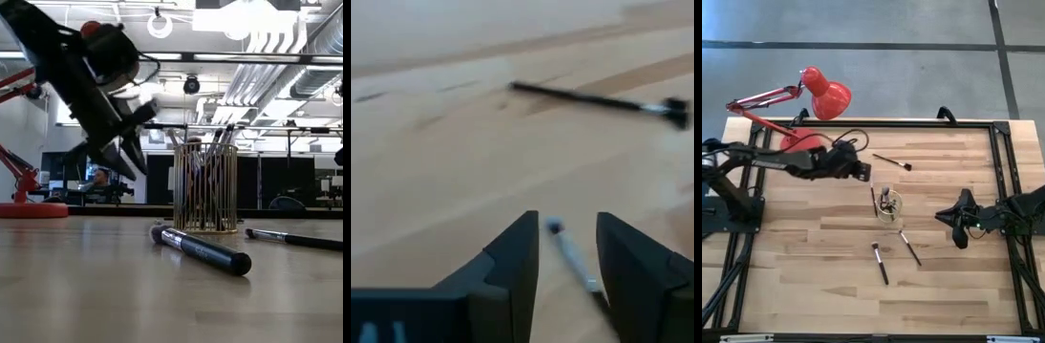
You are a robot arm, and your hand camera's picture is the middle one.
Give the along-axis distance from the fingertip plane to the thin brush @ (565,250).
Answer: about 5.6 centimetres
